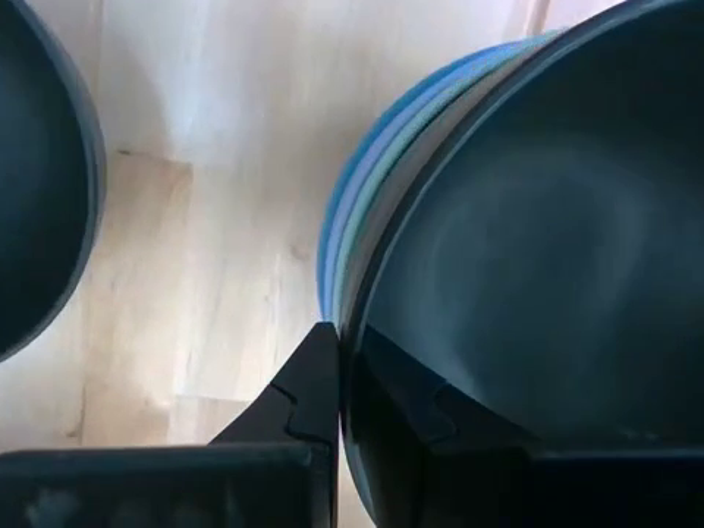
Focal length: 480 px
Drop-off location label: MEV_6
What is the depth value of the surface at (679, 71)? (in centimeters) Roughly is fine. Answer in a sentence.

The surface at (679, 71) lies at roughly 12 centimeters from the camera.

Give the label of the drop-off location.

MEV_6

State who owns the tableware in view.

Can't tell from the photo

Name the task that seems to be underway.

Stacking or unstacking bowls

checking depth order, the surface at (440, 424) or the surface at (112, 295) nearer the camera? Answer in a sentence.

In this photo, of the surface at (440, 424) and the surface at (112, 295), the one closer to the camera is the surface at (440, 424).

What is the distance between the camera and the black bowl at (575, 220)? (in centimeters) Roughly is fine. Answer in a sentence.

The depth at the black bowl at (575, 220) is 14 centimeters.

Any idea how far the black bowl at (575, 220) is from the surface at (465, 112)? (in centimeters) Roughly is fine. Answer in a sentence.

The 3D distance between the black bowl at (575, 220) and the surface at (465, 112) comes to 7 centimeters.

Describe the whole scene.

A dark gripper is closed around the rim of a dark bowl on the right, with blue, teal and brownish rims nested by it. Another dark bowl sits partly in view at the left. They are on a light wooden surface.

